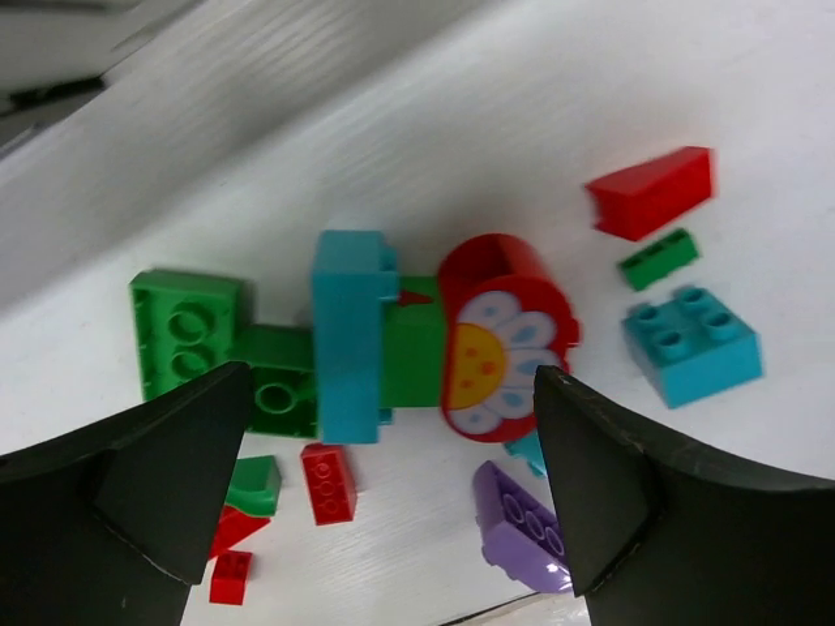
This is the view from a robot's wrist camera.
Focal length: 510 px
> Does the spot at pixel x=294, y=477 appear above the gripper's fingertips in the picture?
No.
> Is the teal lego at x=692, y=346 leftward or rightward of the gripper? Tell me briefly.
The teal lego at x=692, y=346? right.
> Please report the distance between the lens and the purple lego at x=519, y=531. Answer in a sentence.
The depth is 20.5cm.
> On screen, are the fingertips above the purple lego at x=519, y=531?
Yes.
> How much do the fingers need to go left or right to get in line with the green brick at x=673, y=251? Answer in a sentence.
It comes to 9.3cm to the right.
